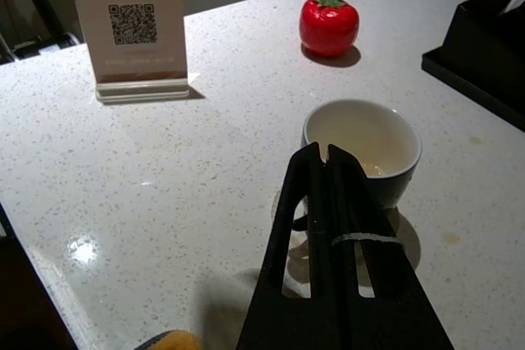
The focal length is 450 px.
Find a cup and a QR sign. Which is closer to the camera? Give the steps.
Cup: pixel (353, 124), depth ~ 38.0 cm
QR sign: pixel (134, 19), depth ~ 45.3 cm
Depths: 38.0 < 45.3
Closer: cup
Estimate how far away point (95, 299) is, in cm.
33.3
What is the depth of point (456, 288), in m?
0.37
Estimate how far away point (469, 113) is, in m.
0.54
